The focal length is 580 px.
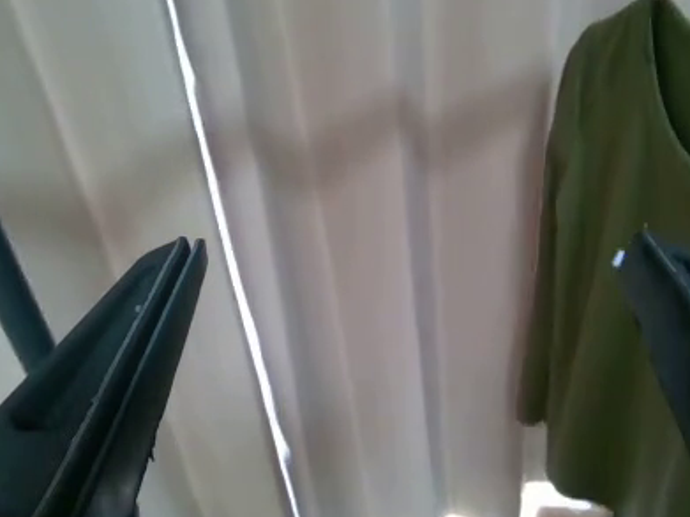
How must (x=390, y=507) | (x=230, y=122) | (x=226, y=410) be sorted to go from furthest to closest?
(x=390, y=507), (x=226, y=410), (x=230, y=122)

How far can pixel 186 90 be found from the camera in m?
0.496

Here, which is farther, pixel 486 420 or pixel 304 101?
pixel 486 420

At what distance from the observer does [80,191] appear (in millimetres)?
547

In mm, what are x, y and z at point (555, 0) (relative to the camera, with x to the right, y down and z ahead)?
(224, -275, 604)

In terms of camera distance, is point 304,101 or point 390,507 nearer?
point 304,101

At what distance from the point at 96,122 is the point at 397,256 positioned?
34.5 centimetres

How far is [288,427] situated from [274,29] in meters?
0.475

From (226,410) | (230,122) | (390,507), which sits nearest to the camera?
(230,122)

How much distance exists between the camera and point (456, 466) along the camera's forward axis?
38.07 inches

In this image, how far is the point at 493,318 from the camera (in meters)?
0.805

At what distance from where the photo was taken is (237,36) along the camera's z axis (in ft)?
1.607

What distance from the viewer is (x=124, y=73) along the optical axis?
0.486 metres

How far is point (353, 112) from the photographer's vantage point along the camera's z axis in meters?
0.582

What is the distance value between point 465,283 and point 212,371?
34.1 centimetres

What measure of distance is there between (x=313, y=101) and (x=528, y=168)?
29.0 cm

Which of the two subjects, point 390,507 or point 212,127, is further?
point 390,507

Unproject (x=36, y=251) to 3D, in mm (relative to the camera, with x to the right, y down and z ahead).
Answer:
(-291, -7, 551)

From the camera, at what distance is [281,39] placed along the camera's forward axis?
539 millimetres

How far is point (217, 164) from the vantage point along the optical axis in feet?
1.739

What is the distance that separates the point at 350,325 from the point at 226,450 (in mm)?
232

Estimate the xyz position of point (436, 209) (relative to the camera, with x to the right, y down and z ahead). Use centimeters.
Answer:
(11.2, -6.1, 69.2)
